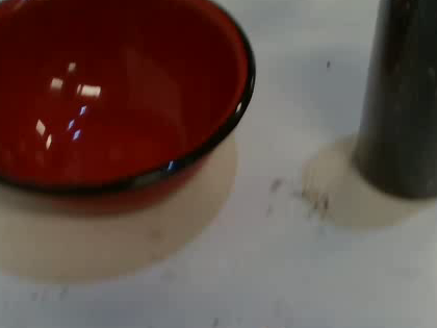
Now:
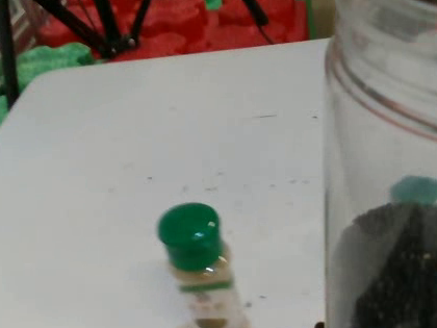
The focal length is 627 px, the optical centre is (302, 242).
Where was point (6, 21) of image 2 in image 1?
out of view
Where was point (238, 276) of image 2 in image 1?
out of view
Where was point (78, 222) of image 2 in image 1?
out of view
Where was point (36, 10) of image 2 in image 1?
out of view
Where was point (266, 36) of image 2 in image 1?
out of view
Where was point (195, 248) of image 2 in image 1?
out of view
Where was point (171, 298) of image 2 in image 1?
out of view
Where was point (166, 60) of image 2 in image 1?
out of view
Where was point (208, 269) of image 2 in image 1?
out of view
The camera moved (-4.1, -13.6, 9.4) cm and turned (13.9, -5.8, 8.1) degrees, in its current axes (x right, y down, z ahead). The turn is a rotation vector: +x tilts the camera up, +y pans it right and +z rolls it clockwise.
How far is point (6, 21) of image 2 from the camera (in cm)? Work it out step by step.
In image 1: out of view, so can't triangulate
Depth by eye ~ 75.2 cm
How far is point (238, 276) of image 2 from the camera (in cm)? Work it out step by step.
In image 1: out of view, so can't triangulate
Depth by eye ~ 46.7 cm
